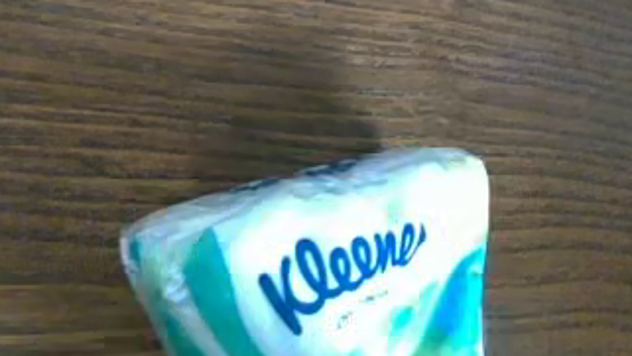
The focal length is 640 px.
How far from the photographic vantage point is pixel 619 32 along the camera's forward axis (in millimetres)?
137

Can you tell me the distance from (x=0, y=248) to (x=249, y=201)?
0.141 feet

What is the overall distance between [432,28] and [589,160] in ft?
0.146

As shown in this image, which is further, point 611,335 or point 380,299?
point 611,335

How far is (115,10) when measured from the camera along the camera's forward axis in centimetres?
10.3

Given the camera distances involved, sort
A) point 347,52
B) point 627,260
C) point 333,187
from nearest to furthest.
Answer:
point 333,187
point 347,52
point 627,260

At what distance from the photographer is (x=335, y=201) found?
8.5 centimetres

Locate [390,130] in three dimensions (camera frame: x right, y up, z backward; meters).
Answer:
(0.014, 0.009, -0.119)

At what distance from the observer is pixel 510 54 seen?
128 millimetres

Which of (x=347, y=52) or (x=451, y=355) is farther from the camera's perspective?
(x=347, y=52)

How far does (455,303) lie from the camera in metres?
0.096

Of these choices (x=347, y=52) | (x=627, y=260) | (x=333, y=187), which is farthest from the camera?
(x=627, y=260)

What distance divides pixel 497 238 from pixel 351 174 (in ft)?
0.163

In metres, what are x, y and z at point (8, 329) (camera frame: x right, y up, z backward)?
(-0.048, -0.024, -0.097)

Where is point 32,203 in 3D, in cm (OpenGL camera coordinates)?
(-4.5, -0.4, -9.9)

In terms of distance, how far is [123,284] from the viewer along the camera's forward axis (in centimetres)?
10.3

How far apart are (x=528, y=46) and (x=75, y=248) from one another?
94 mm

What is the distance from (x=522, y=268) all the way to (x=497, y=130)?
0.028m

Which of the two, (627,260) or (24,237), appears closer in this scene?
(24,237)

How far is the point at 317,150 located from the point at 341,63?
0.016m

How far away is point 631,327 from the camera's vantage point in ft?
0.452

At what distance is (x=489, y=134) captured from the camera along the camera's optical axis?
0.415 feet

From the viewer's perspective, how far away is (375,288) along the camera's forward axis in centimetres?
8.7
